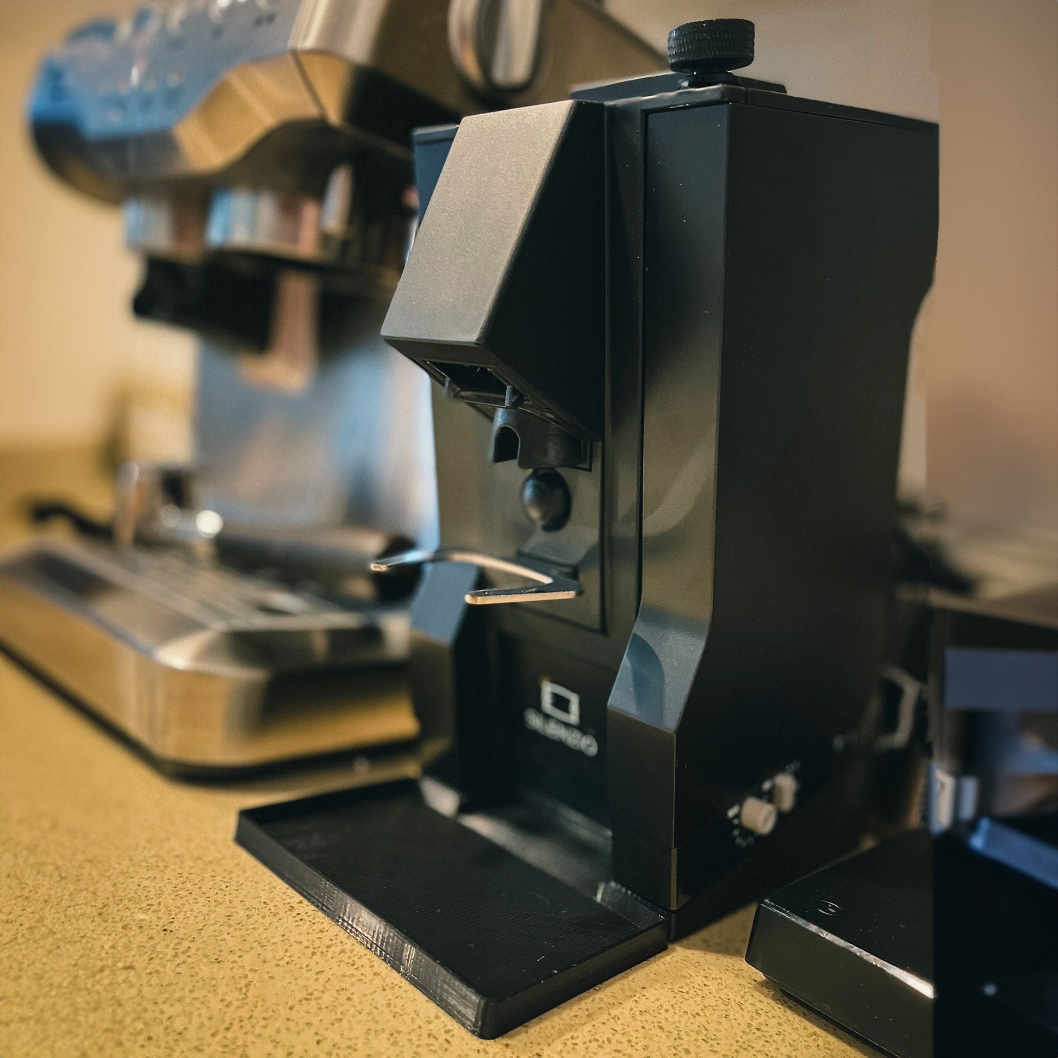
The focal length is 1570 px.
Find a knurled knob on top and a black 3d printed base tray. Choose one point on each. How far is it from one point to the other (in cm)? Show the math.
Knurled knob on top: pixel (711, 45), depth ≈ 45.3 cm
Black 3d printed base tray: pixel (445, 904), depth ≈ 49.4 cm
Difference in the image plane ≈ 27.0 cm
Depth difference = 49.4 - 45.3 = 4.1 cm
Distance = √(difference in the image plane² + depth difference²) = √(27.0² + 4.1²) = 27.3 cm
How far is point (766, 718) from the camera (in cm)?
50.3
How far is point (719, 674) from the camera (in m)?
0.482
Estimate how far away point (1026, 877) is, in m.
0.504
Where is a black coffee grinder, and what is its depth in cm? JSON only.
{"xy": [638, 524], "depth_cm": 48.8}
